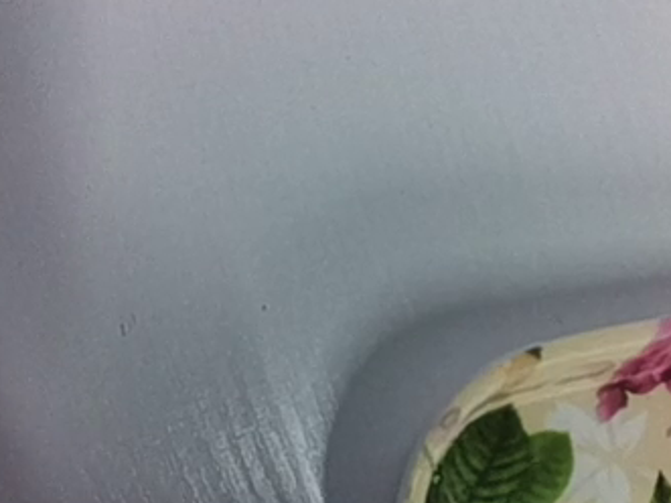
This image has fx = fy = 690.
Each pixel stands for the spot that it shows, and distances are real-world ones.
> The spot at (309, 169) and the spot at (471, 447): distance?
Approximately 1.8 in.
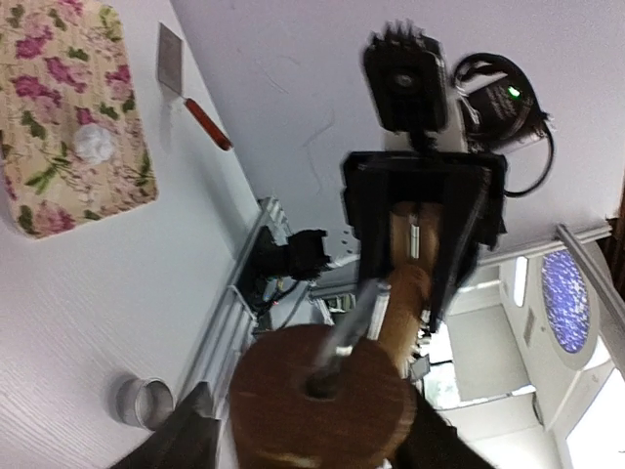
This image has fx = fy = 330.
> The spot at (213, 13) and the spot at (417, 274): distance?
Approximately 25.4 in.
